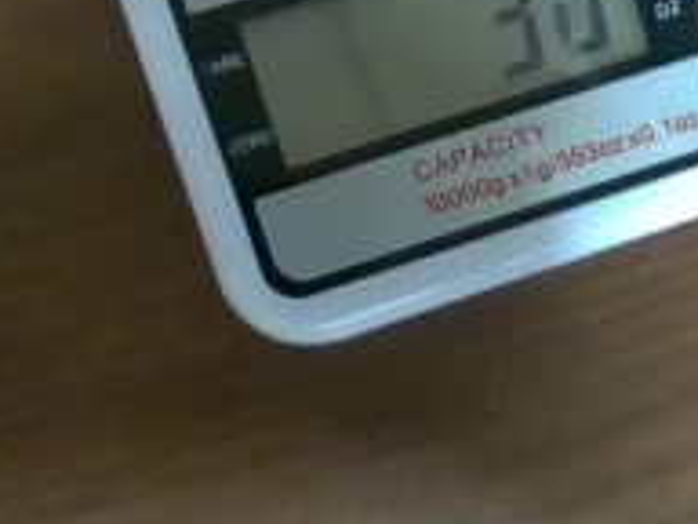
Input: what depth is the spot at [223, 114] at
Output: About 6.1 inches.
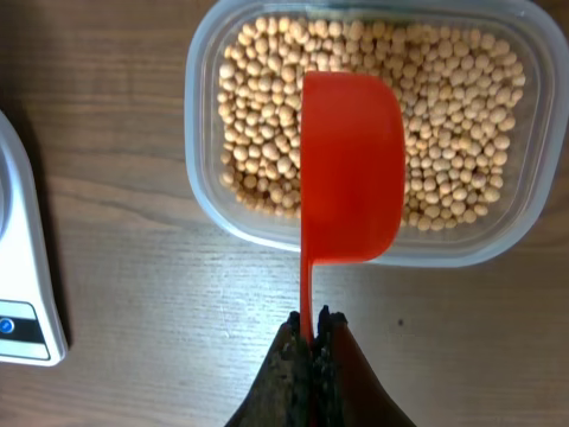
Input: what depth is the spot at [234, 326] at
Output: About 11.2 inches.
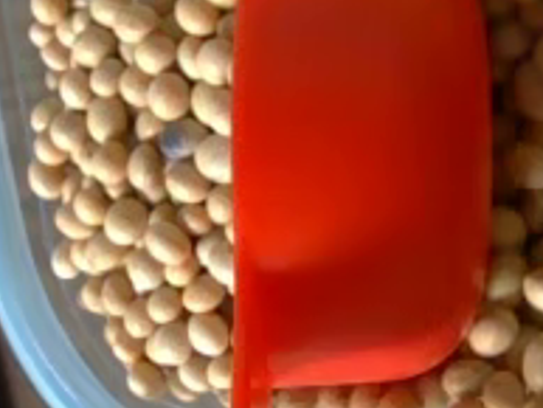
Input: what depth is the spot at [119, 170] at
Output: About 5.9 inches.
